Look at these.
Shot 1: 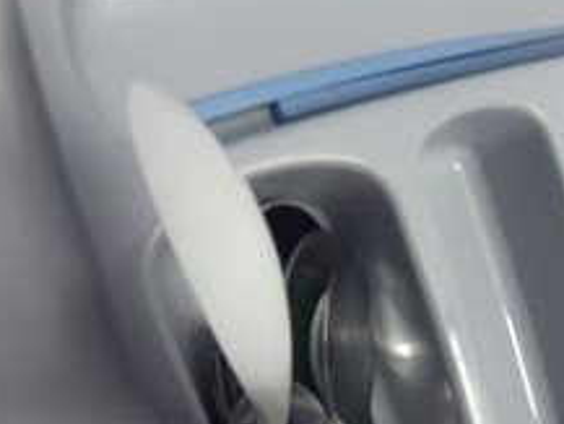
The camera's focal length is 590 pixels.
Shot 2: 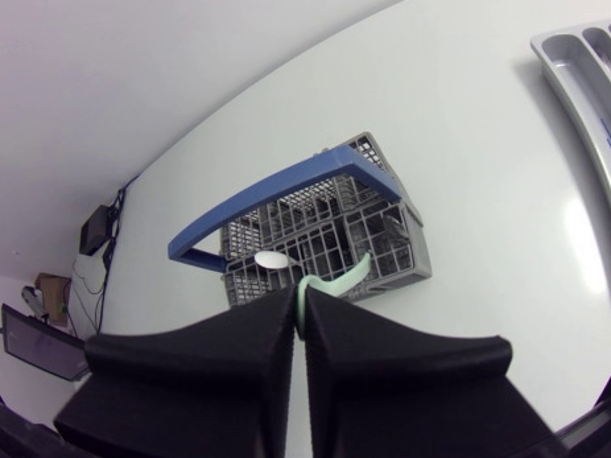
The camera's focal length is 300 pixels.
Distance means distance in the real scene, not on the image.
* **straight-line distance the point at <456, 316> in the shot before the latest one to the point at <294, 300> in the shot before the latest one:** 3.9 cm
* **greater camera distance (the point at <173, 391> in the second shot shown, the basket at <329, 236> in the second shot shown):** the basket at <329, 236> in the second shot shown
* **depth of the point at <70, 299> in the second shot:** 109.0 cm
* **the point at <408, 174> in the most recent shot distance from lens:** 38.0 cm
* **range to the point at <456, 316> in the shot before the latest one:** 13.4 cm
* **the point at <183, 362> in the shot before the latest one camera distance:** 12.1 cm
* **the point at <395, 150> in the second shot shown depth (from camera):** 39.8 cm
